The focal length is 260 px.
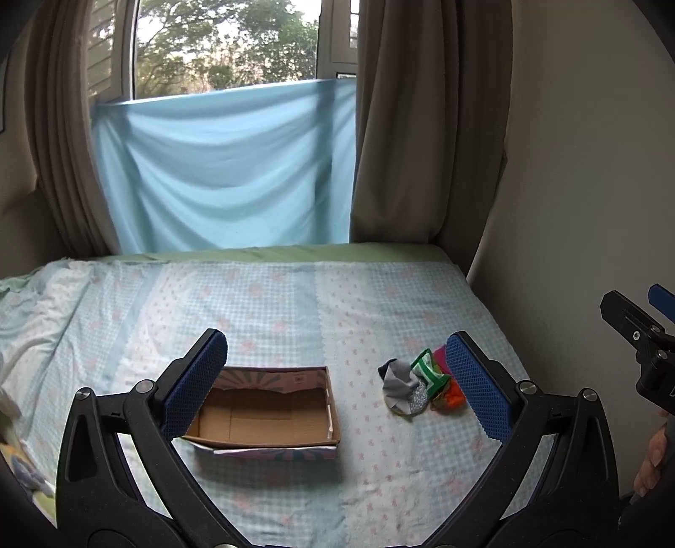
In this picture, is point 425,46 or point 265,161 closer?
point 425,46

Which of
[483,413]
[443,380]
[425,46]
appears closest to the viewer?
[483,413]

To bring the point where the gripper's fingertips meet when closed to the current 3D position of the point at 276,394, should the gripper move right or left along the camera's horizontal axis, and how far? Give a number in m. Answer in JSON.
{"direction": "left", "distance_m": 0.140}

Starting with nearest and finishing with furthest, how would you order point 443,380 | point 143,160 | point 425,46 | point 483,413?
point 483,413 → point 443,380 → point 425,46 → point 143,160

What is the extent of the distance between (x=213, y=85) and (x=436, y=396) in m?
1.27

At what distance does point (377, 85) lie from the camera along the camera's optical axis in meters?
0.68

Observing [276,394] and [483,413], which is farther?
[276,394]

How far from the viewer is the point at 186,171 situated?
940mm

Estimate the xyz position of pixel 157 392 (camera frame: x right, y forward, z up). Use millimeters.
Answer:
(-62, 64, -46)

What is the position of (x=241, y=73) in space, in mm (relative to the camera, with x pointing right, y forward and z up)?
(-381, 779, 727)

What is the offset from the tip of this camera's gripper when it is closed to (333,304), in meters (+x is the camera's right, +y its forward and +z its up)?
(-0.012, 0.628, -0.102)

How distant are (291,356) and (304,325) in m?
0.11

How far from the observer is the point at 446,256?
100.1 centimetres

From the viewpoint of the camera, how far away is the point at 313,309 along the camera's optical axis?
0.74m

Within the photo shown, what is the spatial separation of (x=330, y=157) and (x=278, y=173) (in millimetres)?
226

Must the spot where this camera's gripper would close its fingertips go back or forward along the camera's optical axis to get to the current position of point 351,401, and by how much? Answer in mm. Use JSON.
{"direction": "forward", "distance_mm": 395}

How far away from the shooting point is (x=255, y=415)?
1.553 ft

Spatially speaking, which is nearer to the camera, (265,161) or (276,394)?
(276,394)

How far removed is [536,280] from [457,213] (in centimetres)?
41.5

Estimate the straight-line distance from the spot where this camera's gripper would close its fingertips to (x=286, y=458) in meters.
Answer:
0.46

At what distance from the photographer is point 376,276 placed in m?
0.86

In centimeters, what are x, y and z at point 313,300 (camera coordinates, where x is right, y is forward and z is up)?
(-7.4, 76.9, -12.6)

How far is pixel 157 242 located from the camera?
43.94 inches

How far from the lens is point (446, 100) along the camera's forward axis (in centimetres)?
69.5

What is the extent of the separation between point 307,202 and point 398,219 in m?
0.41

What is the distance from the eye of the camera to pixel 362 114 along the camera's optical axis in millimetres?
775

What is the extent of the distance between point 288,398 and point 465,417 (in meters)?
0.41
